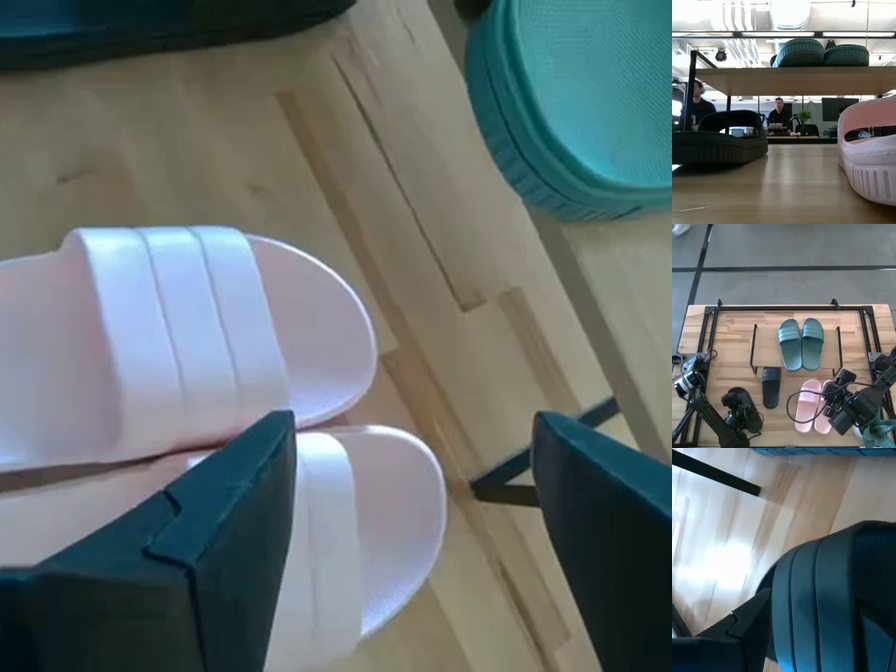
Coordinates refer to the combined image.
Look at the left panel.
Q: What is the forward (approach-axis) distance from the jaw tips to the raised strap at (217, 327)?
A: 136 mm
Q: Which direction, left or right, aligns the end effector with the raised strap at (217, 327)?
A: left
